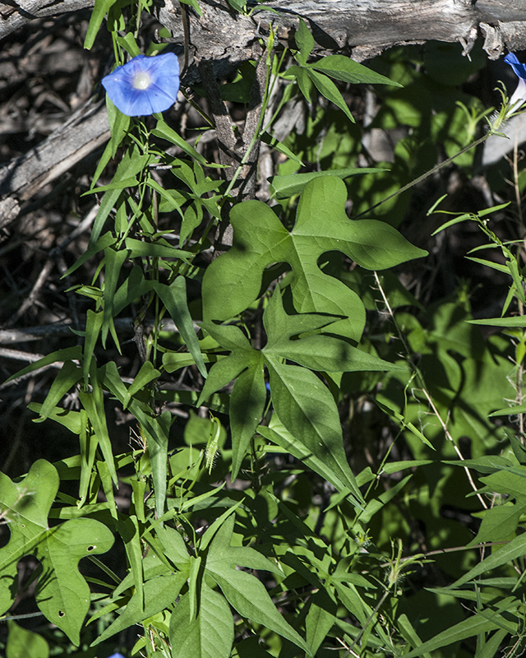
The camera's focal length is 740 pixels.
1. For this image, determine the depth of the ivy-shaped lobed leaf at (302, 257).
The range from the camera to the ivy-shaped lobed leaf at (302, 257) is 30.0 cm.
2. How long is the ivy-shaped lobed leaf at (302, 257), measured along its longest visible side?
The true length of the ivy-shaped lobed leaf at (302, 257), not its pixel size, is 8.8 cm.
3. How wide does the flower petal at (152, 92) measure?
Side to side, the width of the flower petal at (152, 92) is about 2.7 cm.
